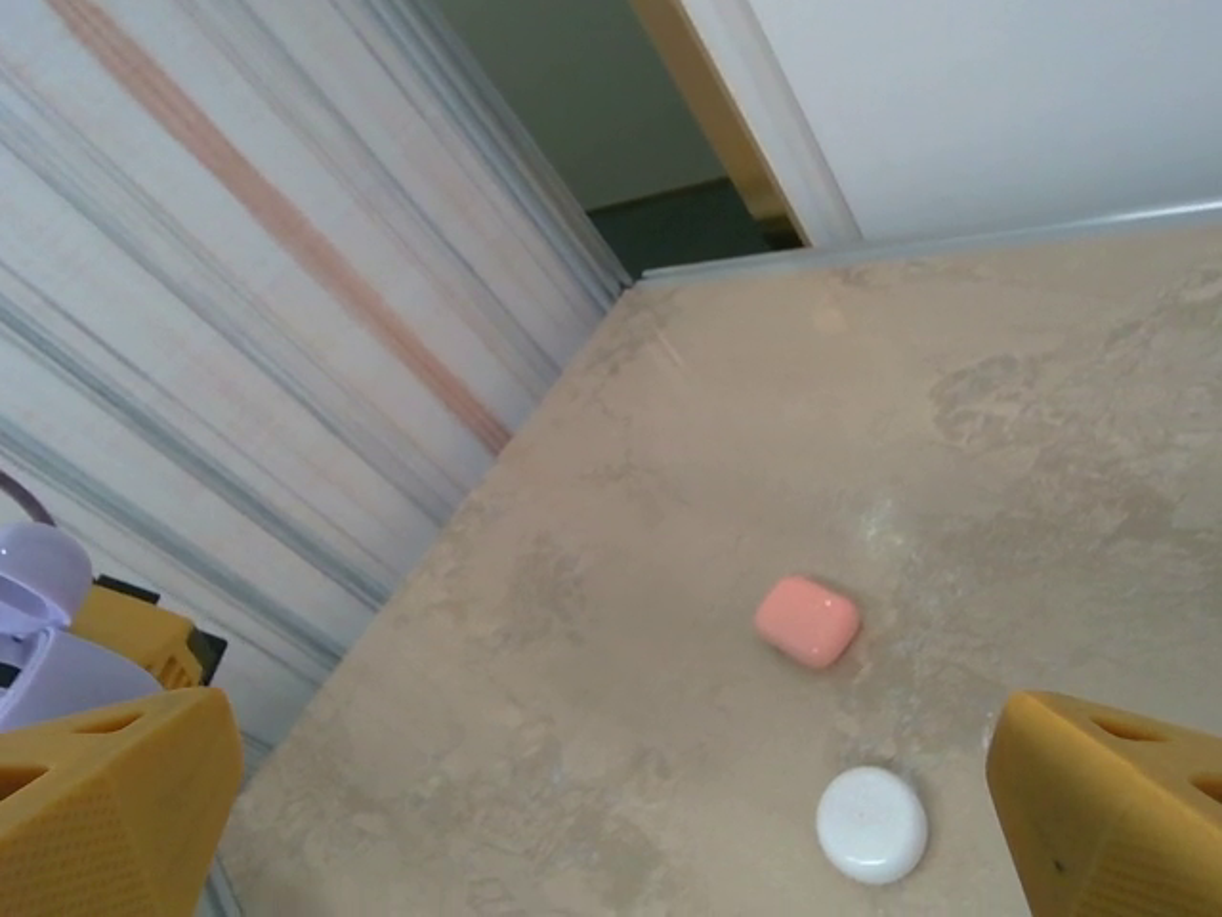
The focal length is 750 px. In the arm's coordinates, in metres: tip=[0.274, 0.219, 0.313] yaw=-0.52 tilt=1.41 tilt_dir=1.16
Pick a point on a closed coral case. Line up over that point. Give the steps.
Closed coral case: at (806, 621)
Spot straight below the gripper: below the image
Offset right in the image ≈ -0.048 m
Offset up in the image ≈ 0.227 m
Image right, in the arm's axes = (cos(yaw), sin(yaw)) = (cos(-0.52), sin(-0.52)) = (0.868, -0.497)
Image up, in the arm's axes = (-sin(yaw), cos(yaw)) = (0.497, 0.868)
Move = offset right × image right + offset up × image up = -0.048 × (0.868, -0.497) + 0.227 × (0.497, 0.868) = (0.071, 0.221) m
Goal = tip + move = (0.274, 0.219) + (0.071, 0.221) = (0.345, 0.440) m
Length of the move = √(0.071² + 0.221²) = 0.232 m
Already lined up (within 0.02 m)? 0.232 ≥ 0.02, so no
